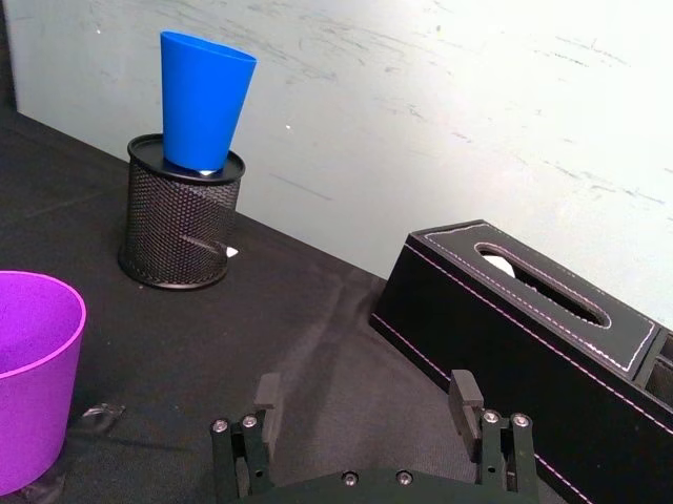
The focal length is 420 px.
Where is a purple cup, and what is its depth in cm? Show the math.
Position in the image: (43, 312)
Edges: (43, 275), (43, 473)
Span in pixels = 473 − 275 = 198 px
Physical span ≈ 8.9 cm
Depth = focal length × physical span ÷ span in pixels = 420 × 8.9 ÷ 198 = 18.9 cm
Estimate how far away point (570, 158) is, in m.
0.572
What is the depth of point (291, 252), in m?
0.433
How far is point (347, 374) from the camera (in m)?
0.306
